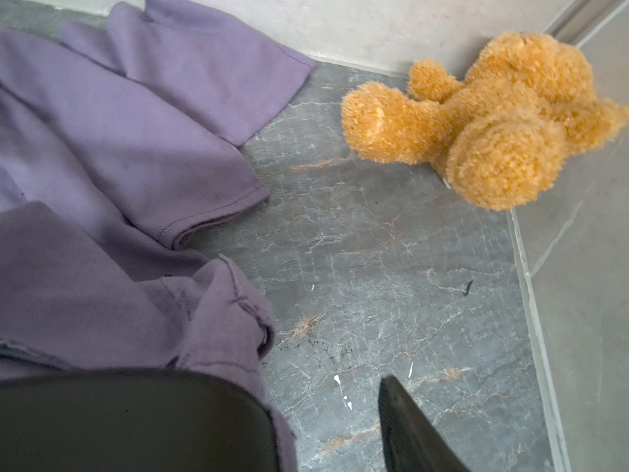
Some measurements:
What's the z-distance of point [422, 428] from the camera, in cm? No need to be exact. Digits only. 7
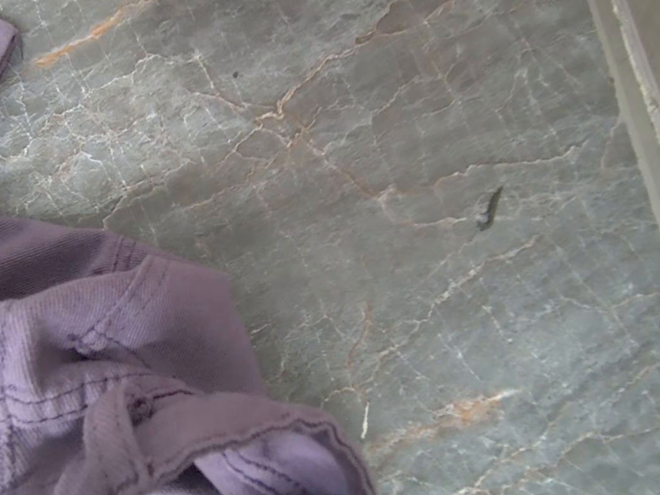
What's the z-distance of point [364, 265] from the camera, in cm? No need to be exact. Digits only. 22
